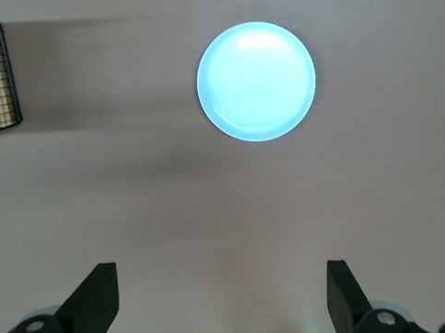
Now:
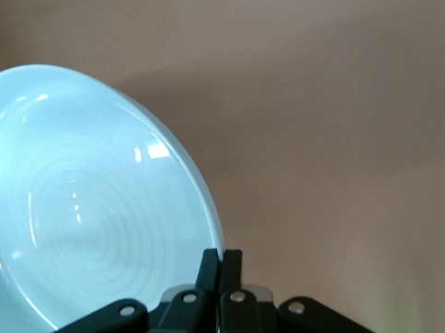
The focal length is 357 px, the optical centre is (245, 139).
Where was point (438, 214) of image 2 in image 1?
[364, 247]
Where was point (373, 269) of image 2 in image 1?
[311, 285]
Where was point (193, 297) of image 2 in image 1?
on the gripper
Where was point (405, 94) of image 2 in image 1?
[350, 153]
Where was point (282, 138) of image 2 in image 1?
[256, 171]
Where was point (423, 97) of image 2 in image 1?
[362, 157]
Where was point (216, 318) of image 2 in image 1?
on the gripper
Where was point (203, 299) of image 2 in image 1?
on the gripper
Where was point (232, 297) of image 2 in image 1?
on the gripper
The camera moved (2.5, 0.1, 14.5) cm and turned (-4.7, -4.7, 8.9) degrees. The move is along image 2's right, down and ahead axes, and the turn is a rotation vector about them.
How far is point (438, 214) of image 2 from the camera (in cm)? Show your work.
Match in image 1: (364, 247)
Lens distortion: small
Without the rotation = (364, 247) rotated by (4.7, 4.7, -8.9) degrees = (408, 197)
Disparity in x = 408 - 438 = -30 px
Pixels from centre = 408 - 245 = 163 px
Depth = (focal length · move right - pixels from centre · move ahead) / disparity = (357 · 2.5 - 163 · 14.5) / (-30) = (892.5 - 2363.5) / (-30) = -1471 / (-30) = 49.0 cm
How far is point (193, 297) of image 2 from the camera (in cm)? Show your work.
Match in image 1: it moves with the camera, so can't triangulate
Depth by eye ≈ 11.7 cm
